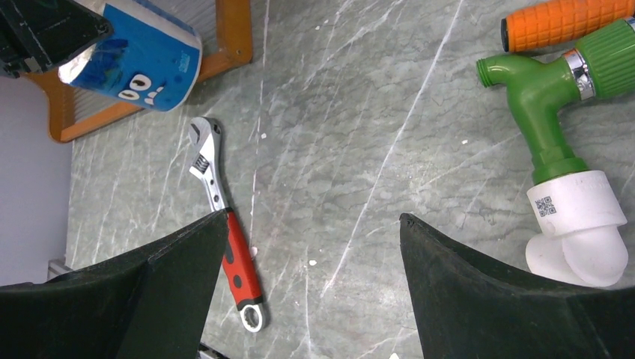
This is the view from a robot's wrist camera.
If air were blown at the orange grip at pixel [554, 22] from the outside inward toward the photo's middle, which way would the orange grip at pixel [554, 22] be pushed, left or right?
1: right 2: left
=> 2: left
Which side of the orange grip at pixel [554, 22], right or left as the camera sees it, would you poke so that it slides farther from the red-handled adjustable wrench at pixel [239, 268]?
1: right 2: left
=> 2: left
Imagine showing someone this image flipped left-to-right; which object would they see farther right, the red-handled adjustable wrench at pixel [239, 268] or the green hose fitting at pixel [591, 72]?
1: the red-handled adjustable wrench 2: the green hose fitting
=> 1: the red-handled adjustable wrench
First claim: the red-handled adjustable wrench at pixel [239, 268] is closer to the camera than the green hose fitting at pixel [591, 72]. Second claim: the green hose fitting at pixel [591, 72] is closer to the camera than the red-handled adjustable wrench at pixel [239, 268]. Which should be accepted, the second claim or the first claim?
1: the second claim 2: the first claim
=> 1: the second claim
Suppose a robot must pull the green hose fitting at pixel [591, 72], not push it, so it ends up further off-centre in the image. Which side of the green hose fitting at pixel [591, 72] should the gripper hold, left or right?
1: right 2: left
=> 1: right
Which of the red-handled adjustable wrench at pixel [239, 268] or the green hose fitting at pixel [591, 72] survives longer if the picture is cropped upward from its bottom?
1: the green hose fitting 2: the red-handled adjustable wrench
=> 1: the green hose fitting
